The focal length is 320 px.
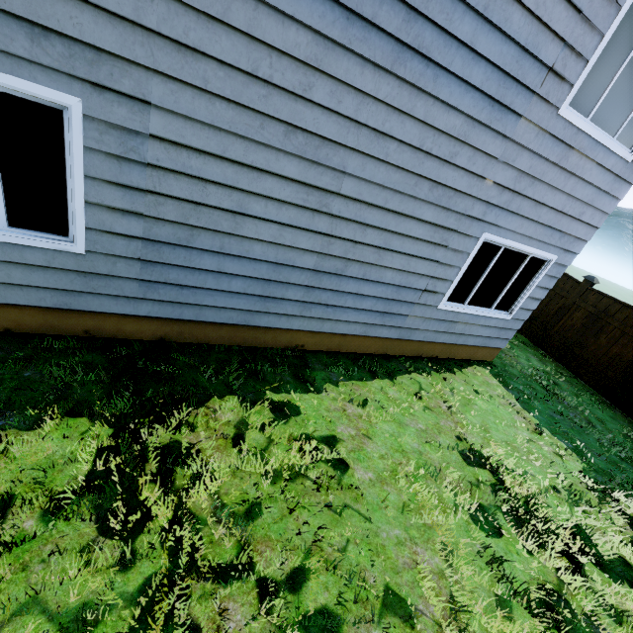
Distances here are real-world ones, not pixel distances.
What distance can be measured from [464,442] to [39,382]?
523 cm

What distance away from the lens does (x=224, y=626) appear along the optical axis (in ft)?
7.13

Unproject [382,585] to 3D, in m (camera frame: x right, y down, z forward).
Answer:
(0.56, 2.30, 2.71)

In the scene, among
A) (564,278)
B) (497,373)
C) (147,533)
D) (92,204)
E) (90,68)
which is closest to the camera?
(147,533)

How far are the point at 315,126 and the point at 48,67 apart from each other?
2207 millimetres

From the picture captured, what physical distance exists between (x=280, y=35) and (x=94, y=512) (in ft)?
13.9

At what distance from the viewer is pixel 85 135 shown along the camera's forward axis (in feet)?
8.98

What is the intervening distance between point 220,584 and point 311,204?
3632mm

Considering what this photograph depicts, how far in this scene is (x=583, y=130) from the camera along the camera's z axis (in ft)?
14.1

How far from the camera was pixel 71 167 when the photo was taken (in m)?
2.84

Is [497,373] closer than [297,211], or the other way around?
[297,211]

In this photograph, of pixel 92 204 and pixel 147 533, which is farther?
pixel 92 204

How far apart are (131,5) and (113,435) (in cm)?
357

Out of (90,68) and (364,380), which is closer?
(90,68)

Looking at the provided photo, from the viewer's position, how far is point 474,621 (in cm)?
266

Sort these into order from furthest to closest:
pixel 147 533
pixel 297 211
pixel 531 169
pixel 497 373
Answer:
pixel 497 373, pixel 531 169, pixel 297 211, pixel 147 533

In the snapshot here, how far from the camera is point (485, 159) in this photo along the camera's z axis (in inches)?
161

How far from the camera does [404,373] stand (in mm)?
5574

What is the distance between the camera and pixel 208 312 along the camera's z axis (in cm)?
411

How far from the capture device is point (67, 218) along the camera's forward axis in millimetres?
3092

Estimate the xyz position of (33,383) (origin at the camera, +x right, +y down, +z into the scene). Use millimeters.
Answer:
(-2784, 656, 3109)

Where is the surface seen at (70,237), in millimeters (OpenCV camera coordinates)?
(-2463, -788, 3172)

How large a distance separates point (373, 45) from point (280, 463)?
13.9ft
